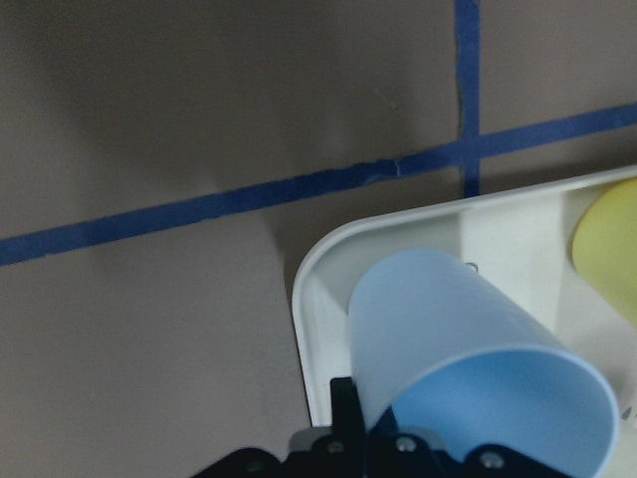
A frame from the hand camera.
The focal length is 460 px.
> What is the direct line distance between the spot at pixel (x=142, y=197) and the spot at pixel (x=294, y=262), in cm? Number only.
6
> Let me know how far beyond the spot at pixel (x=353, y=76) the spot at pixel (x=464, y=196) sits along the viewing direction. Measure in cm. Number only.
3
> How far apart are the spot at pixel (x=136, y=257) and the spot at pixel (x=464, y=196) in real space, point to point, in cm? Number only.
14
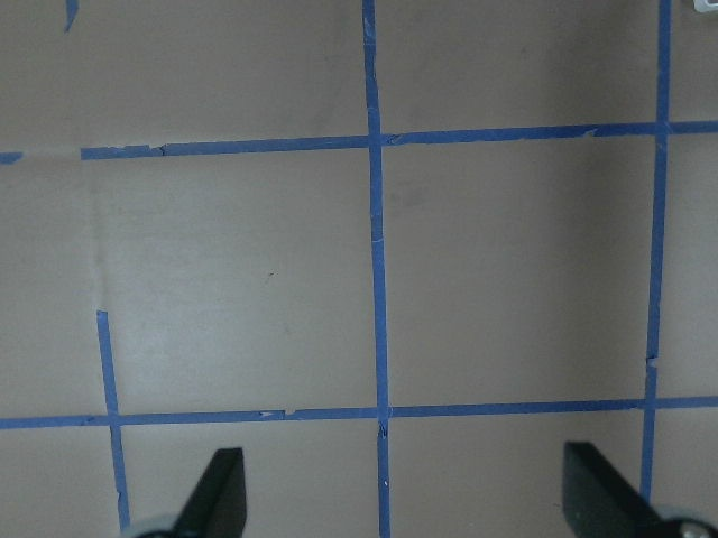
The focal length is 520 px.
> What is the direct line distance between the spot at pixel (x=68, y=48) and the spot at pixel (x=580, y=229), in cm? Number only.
45
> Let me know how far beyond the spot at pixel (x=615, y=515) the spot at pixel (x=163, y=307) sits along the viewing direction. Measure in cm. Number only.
34
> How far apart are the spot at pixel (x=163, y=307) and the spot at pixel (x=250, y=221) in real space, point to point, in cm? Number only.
11
